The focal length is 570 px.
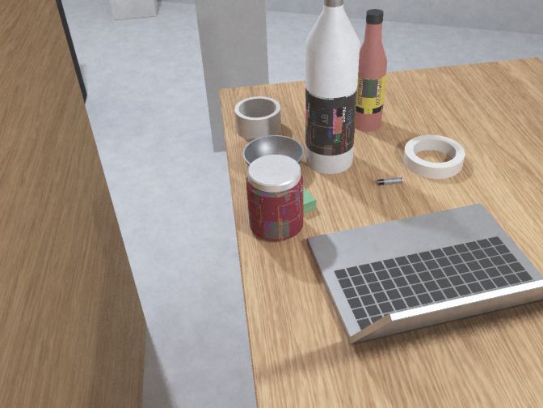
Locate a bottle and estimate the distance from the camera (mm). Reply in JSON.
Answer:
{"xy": [371, 75], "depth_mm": 1064}

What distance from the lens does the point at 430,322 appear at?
0.71 meters

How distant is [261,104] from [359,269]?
479 millimetres

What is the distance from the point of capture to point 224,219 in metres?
2.17

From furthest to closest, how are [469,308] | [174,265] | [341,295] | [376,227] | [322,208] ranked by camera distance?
[174,265]
[322,208]
[376,227]
[341,295]
[469,308]

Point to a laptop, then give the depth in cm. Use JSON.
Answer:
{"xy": [432, 273], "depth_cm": 82.2}

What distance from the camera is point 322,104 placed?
0.95 metres

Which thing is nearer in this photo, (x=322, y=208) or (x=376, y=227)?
(x=376, y=227)

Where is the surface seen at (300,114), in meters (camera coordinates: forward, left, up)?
(1.203, -0.062, 0.189)

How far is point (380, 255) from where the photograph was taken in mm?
855

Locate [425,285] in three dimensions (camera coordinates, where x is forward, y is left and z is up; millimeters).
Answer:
(805, -217, -114)

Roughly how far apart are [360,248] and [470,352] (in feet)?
0.72

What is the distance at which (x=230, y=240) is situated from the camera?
2077 mm

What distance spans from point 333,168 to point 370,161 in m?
0.08

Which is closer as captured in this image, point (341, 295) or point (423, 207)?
point (341, 295)

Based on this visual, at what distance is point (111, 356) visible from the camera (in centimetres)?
128.6

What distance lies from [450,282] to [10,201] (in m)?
0.63

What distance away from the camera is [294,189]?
2.790 feet

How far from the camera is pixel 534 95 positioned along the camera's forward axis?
122.2cm
